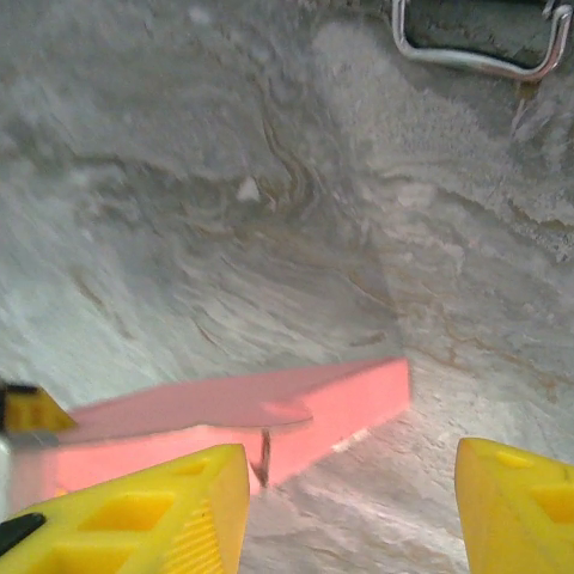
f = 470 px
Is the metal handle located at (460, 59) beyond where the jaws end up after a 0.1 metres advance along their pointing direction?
Yes
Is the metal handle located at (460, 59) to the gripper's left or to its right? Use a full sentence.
The lateral correction needed for the metal handle located at (460, 59) is to the right.
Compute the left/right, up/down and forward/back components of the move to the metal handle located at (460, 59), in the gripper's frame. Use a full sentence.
Using the gripper's own axes, the move from the fingertips to the metal handle located at (460, 59) is 0.065 metres to the right, 0.077 metres up and 0.226 metres forward.
